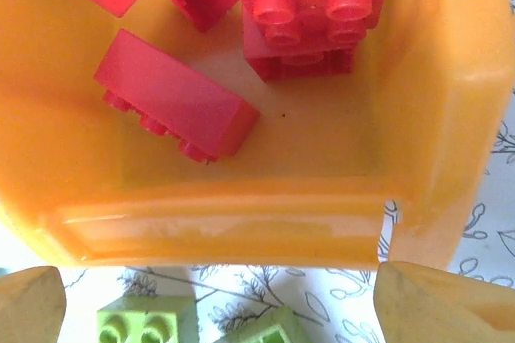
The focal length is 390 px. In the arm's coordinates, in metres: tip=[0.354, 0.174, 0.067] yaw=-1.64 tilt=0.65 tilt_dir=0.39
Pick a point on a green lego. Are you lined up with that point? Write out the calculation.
Green lego: pixel (148, 334)
Spot straight below the gripper: (240, 266)
Error right in the picture ≈ -0.036 m
Error up in the picture ≈ -0.027 m
Picture right, in the arm's axes = (cos(yaw), sin(yaw)) = (cos(-1.64), sin(-1.64)) = (-0.069, -0.998)
Picture up, in the arm's axes = (-sin(yaw), cos(yaw)) = (0.998, -0.069)
Move = error right · picture right + error up · picture up = -0.036 · (-0.069, -0.998) + (-0.027) · (0.998, -0.069) = (-0.024, 0.038) m
Target = tip + move = (0.354, 0.174) + (-0.024, 0.038) = (0.330, 0.212) m
Length of the move = √((-0.024)² + 0.038²) = 0.045 m
Lined up (within 0.02 m)? 0.045 ≥ 0.02, so no
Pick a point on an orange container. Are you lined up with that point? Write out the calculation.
Orange container: pixel (50, 178)
Spot straight below the gripper: (240, 266)
Error right in the picture ≈ -0.055 m
Error up in the picture ≈ 0.026 m
Picture right, in the arm's axes = (cos(yaw), sin(yaw)) = (cos(-1.64), sin(-1.64)) = (-0.069, -0.998)
Picture up, in the arm's axes = (-sin(yaw), cos(yaw)) = (0.998, -0.069)
Move = error right · picture right + error up · picture up = -0.055 · (-0.069, -0.998) + 0.026 · (0.998, -0.069) = (0.030, 0.053) m
Target = tip + move = (0.354, 0.174) + (0.030, 0.053) = (0.384, 0.227) m
Length of the move = √(0.030² + 0.053²) = 0.061 m
Lined up (within 0.02 m)? 0.061 ≥ 0.02, so no
